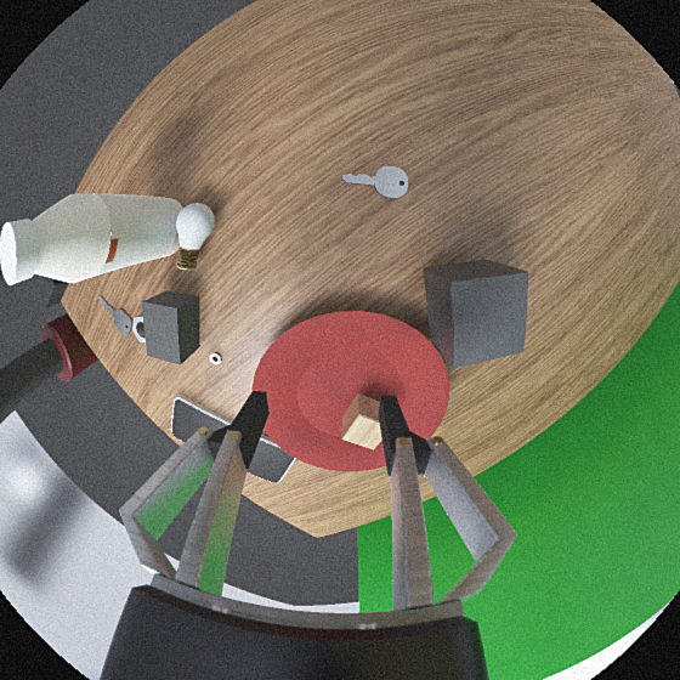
Roughly how far is the plate located at (344, 369) from the cube located at (362, 423) in the actual scene? Reply in plain English.
=> Approximately 1.9 in.
Please identify which of the bottle located at (89, 237) and the nut located at (214, 360) is nearest the camera. Reply in plain English.
=> The bottle, it seems.
Ranking the block located at (171, 326) and the plate located at (344, 369) by distance from the camera, which comes out farther? Reply in plain English.
=> That's the plate.
is pixel (397, 323) closer than 20 in to the camera
Answer yes or no.
=> Yes
